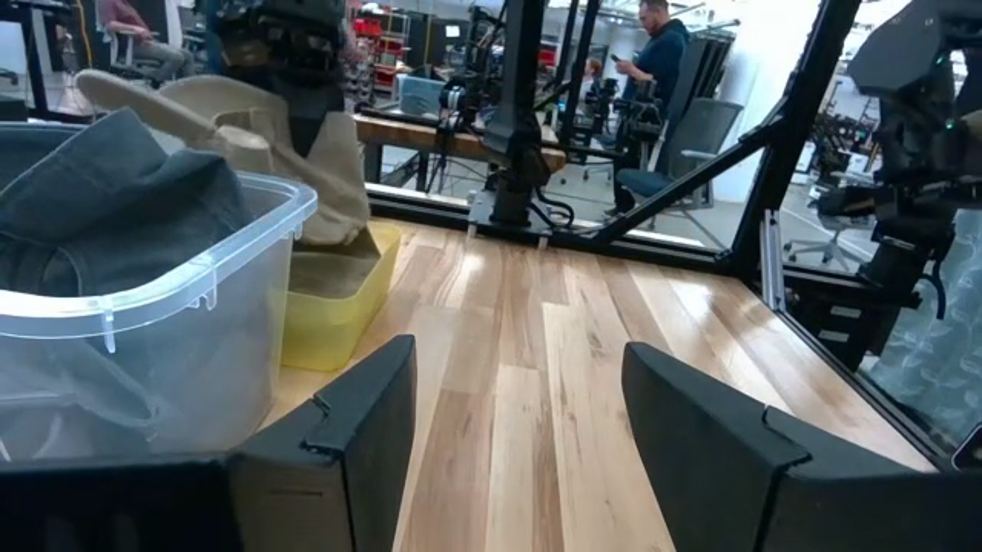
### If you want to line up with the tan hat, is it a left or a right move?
left

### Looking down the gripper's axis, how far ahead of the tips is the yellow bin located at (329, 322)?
260mm

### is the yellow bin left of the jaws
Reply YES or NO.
YES

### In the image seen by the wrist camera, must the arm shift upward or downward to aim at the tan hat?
up

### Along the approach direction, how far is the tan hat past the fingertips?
352mm

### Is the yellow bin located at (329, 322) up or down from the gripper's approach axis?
down

